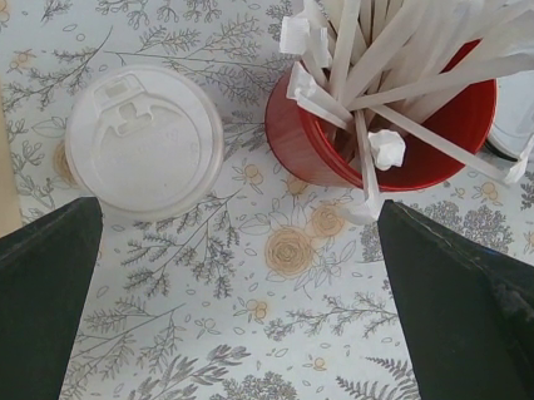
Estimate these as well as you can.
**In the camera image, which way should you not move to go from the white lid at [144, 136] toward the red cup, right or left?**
left

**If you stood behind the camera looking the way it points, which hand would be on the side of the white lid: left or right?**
left

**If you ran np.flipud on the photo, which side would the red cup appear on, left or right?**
right

